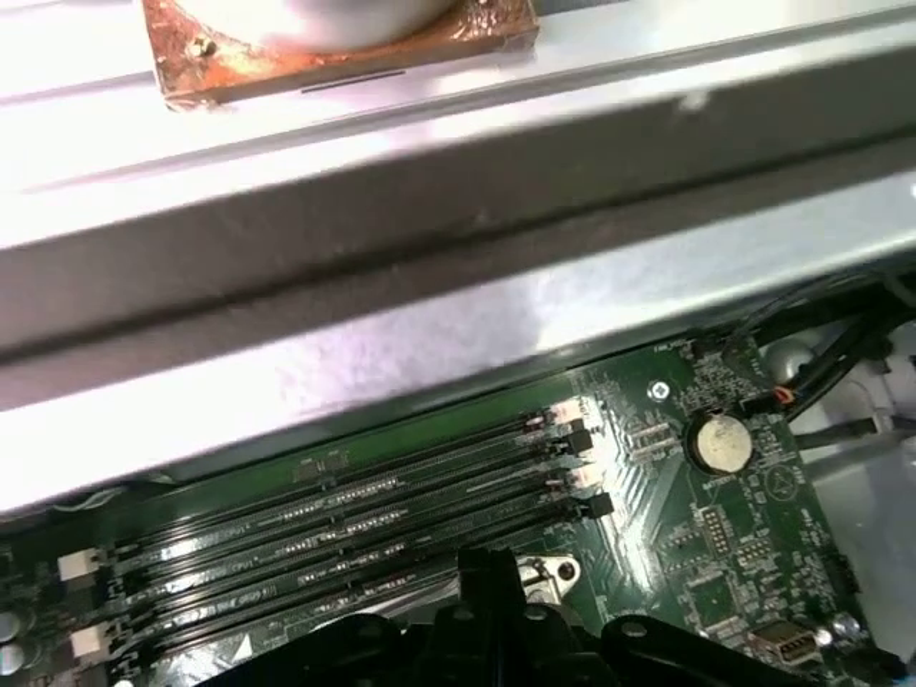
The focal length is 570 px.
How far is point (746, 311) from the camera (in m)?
0.203
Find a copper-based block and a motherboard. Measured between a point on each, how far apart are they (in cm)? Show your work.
Copper-based block: pixel (205, 67), depth ≈ 22.0 cm
Motherboard: pixel (647, 465), depth ≈ 19.6 cm
Offset across the image ≈ 22.3 cm
Depth offset = 22.0 − 19.6 = 2.4 cm
Total distance = √(offset across the image² + depth offset²) = √(22.3² + 2.4²) = 22.4 cm
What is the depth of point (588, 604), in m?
0.184
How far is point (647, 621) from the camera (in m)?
0.108
